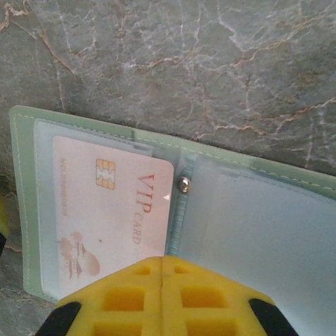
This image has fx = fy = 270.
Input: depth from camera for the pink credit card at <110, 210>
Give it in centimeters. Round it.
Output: 12cm.
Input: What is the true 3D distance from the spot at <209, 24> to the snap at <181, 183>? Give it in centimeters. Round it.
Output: 5cm.
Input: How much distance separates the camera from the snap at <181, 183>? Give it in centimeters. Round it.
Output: 10cm.
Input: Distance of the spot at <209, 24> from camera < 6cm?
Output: Nope.
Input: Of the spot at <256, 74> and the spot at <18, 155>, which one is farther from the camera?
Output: The spot at <18, 155>.
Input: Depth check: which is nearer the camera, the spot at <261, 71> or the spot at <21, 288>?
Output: The spot at <261, 71>.
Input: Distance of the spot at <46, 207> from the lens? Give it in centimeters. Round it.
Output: 13cm.
